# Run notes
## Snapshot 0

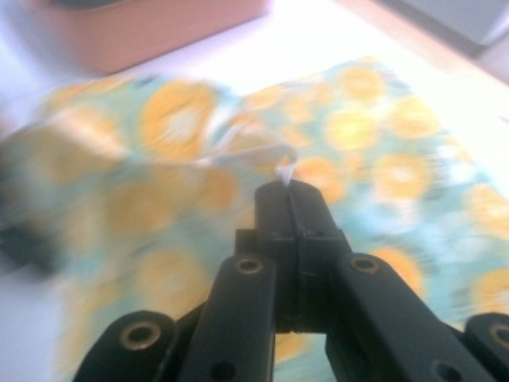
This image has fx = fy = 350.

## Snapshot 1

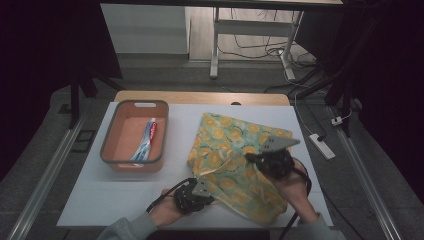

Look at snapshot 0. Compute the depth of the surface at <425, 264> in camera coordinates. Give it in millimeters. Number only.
242
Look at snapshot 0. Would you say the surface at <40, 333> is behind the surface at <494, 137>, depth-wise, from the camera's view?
No
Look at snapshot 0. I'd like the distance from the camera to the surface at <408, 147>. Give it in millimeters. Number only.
291
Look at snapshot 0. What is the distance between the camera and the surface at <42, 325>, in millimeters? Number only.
208
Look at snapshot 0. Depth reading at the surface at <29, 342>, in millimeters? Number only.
203
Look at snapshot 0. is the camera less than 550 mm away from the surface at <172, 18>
Yes
